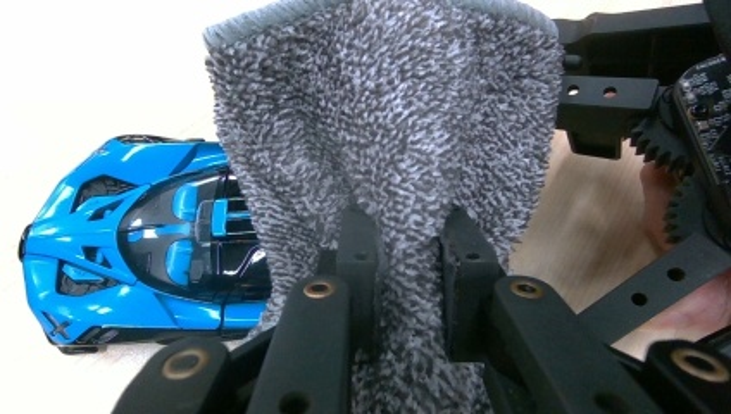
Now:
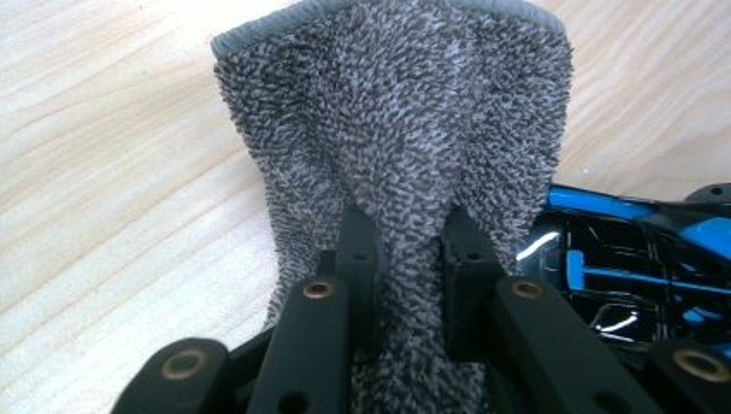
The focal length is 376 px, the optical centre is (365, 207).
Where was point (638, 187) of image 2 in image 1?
hidden
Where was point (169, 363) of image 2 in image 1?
on the gripper
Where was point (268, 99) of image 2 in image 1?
moved
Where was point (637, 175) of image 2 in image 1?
hidden
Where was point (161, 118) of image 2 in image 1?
out of view
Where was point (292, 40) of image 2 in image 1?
moved
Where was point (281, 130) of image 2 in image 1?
moved
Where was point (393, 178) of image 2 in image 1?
moved
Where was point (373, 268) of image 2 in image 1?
on the gripper
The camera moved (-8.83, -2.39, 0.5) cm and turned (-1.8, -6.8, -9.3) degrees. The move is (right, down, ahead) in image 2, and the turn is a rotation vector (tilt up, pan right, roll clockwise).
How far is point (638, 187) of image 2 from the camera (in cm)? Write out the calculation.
Match in image 1: hidden, so can't triangulate
Estimated depth ≈ 15.8 cm
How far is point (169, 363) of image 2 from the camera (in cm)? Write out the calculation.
Match in image 1: it moves with the camera, so can't triangulate
Estimated depth ≈ 5.5 cm
